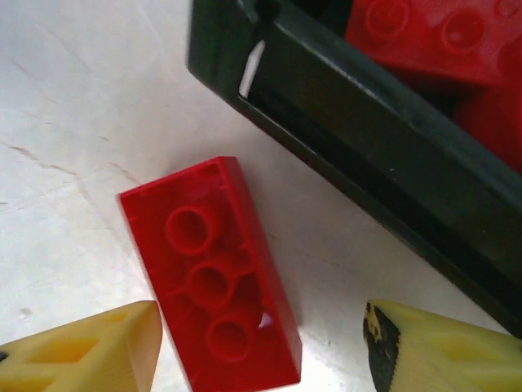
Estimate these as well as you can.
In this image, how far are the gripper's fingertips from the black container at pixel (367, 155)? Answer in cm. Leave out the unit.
5.7
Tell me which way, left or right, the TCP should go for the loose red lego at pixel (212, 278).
left
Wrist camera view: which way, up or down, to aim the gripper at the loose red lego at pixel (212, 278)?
up
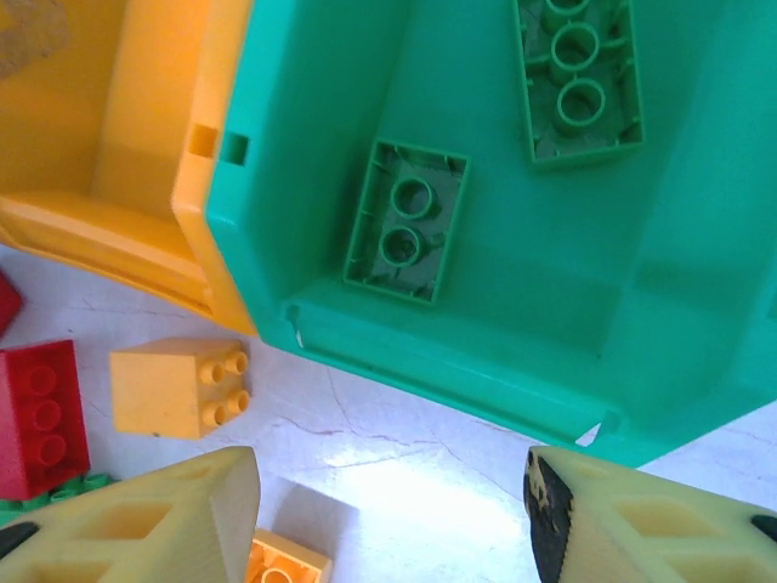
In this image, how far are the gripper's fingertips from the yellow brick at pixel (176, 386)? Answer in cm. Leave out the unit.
11.2
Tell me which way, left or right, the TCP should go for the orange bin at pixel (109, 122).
left
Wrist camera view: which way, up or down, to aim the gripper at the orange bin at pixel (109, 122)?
up
